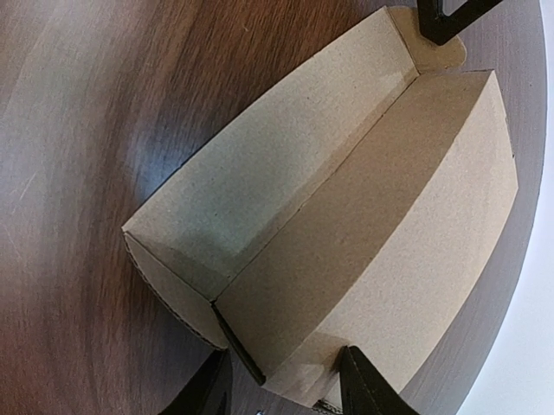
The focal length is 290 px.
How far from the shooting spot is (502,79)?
226mm

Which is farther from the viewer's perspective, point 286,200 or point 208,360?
point 286,200

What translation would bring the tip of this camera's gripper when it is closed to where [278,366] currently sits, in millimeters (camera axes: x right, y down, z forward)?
(-2, -10, -18)

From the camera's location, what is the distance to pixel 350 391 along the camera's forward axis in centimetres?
7.7

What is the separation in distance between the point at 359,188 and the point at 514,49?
0.34 m

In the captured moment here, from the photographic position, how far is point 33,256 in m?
0.07

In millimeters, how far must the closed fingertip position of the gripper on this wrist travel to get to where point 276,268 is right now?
34

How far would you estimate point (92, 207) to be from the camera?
0.08 meters

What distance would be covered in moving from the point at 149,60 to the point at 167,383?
0.13 meters

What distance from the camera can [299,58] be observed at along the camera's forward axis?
110mm

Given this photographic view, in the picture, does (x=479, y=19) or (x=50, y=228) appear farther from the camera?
(x=479, y=19)

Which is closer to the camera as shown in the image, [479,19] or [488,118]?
[488,118]

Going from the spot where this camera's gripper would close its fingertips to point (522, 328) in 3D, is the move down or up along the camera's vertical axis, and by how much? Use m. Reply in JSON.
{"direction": "down", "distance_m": 0.178}

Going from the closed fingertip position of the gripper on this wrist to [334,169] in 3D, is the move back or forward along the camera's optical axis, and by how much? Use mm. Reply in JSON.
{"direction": "forward", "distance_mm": 26}

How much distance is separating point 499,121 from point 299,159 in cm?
11.1

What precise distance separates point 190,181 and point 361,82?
0.09 m

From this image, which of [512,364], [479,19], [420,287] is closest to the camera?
[420,287]

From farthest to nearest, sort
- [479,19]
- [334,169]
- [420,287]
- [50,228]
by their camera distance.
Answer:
1. [479,19]
2. [334,169]
3. [420,287]
4. [50,228]

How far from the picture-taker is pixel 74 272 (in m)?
0.08

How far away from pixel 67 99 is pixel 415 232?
12.2 centimetres

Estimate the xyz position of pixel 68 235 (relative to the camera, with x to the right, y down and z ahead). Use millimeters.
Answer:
(-71, 10, 80)

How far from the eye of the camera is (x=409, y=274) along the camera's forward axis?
0.305 feet

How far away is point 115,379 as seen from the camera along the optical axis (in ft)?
0.30

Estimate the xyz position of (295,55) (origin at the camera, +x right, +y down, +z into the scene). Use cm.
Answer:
(0.6, -6.1, 10.9)

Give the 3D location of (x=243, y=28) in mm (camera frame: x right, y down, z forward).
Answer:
(-14, -67, 97)

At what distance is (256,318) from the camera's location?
8.8cm

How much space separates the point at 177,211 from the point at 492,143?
0.474 feet
